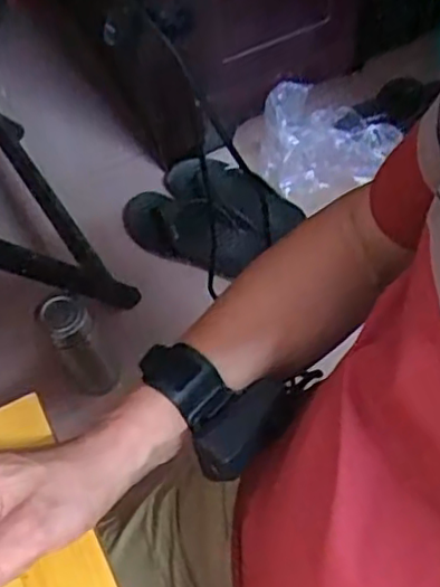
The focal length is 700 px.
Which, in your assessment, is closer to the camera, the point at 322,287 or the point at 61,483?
the point at 61,483

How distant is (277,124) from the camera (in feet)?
4.10

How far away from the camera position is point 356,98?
50.34 inches

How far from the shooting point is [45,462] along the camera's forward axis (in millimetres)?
389

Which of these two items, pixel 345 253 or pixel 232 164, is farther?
pixel 232 164

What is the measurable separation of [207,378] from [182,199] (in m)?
0.76

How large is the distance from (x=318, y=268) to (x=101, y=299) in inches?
24.12

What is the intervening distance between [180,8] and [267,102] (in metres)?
0.34

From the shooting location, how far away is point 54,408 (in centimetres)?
104.1

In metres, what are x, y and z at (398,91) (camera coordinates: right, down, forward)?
(0.328, -0.371, 1.296)

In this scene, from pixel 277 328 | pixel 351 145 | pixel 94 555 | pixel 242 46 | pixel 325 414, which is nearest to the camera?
pixel 325 414

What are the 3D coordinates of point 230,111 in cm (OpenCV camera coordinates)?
(1.9, -31.1, 122.1)

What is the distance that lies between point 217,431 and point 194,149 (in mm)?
887

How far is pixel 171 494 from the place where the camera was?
0.56 meters

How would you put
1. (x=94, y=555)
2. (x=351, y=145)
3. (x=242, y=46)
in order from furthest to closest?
(x=351, y=145) → (x=242, y=46) → (x=94, y=555)

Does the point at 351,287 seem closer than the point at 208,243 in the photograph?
Yes

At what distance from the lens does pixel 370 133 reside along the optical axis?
4.124 ft

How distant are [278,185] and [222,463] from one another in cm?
85.5

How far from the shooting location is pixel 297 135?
120.8cm

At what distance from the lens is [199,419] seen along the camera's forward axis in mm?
431

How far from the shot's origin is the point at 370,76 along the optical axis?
1292 mm

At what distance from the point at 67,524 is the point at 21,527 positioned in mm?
24

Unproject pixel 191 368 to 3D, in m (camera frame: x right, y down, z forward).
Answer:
(-0.018, 0.047, 0.438)
